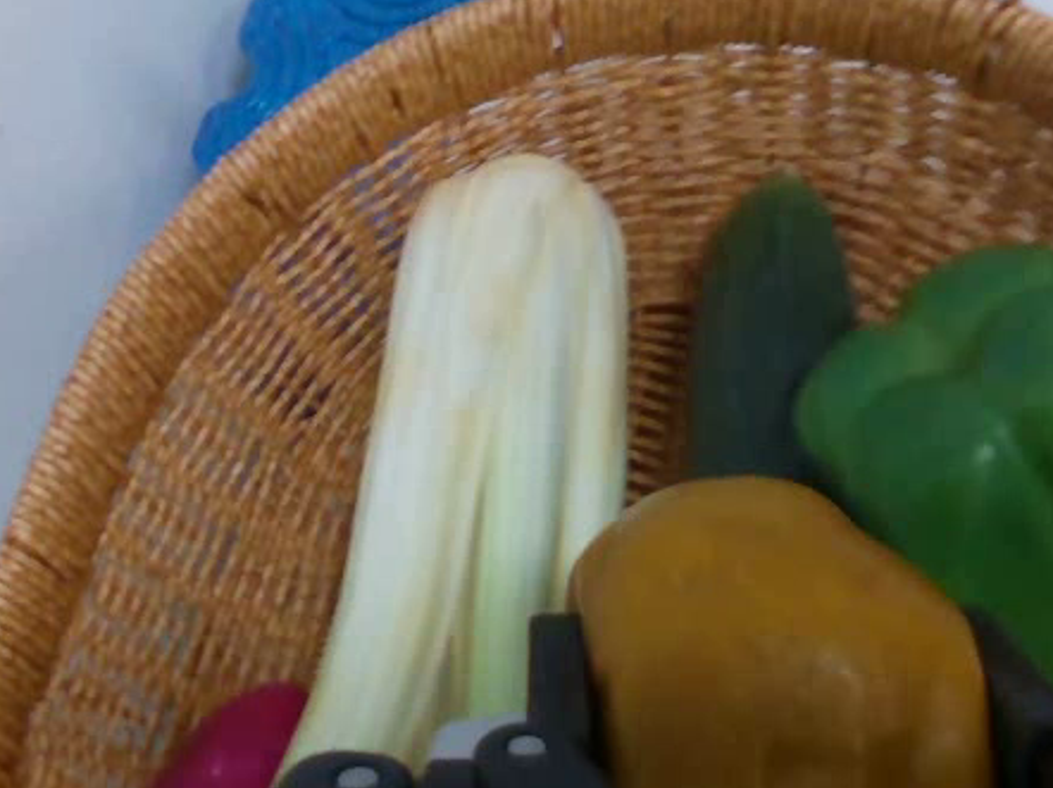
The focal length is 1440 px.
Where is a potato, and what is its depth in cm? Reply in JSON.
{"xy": [792, 689], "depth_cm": 16.6}
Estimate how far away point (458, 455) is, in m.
0.316
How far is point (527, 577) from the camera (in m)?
0.311
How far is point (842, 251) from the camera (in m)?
0.341
